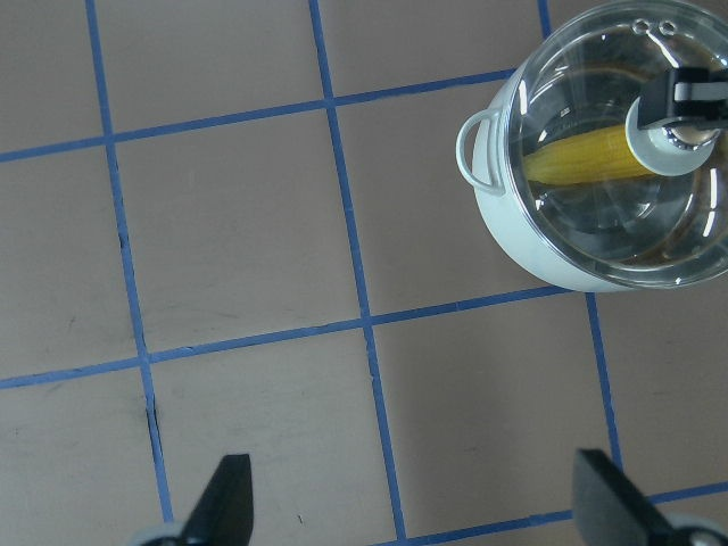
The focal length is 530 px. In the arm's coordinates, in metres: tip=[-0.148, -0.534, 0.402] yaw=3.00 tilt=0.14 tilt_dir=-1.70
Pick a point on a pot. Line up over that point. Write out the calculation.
Pot: at (531, 251)
Where the gripper would land: (380, 341)
Offset right in the image ≈ 0.135 m
Offset up in the image ≈ 0.087 m
Image right, in the arm's axes = (cos(yaw), sin(yaw)) = (cos(3.00), sin(3.00)) = (-0.990, 0.141)
Image up, in the arm's axes = (-sin(yaw), cos(yaw)) = (-0.141, -0.990)
Move = offset right × image right + offset up × image up = 0.135 × (-0.990, 0.141) + 0.087 × (-0.141, -0.990) = (-0.146, -0.067) m
New position = tip + move = (-0.148, -0.534) + (-0.146, -0.067) = (-0.294, -0.601) m
Length of the move = √((-0.146)² + (-0.067)²) = 0.161 m
Already lined up (within 0.02 m)? 0.161 ≥ 0.02, so no
